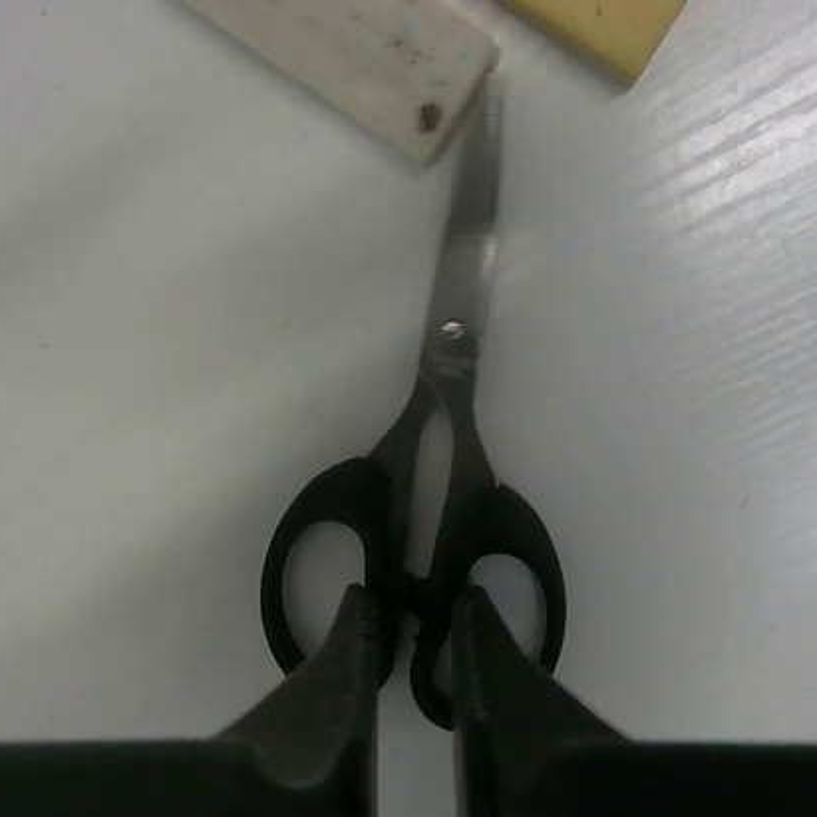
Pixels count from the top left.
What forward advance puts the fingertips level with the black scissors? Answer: 1.2 centimeters.
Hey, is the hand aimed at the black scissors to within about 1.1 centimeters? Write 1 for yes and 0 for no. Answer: 0
